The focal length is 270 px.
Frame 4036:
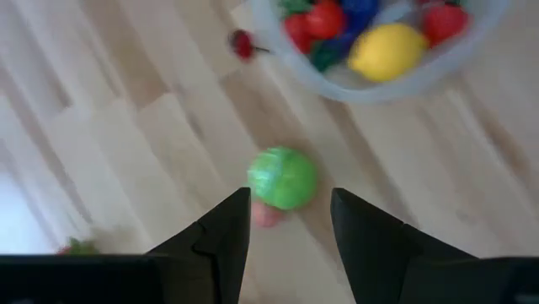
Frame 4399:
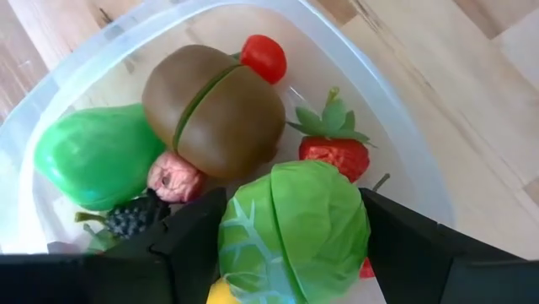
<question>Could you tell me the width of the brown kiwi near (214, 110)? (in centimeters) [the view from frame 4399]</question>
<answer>6.4 centimetres</answer>
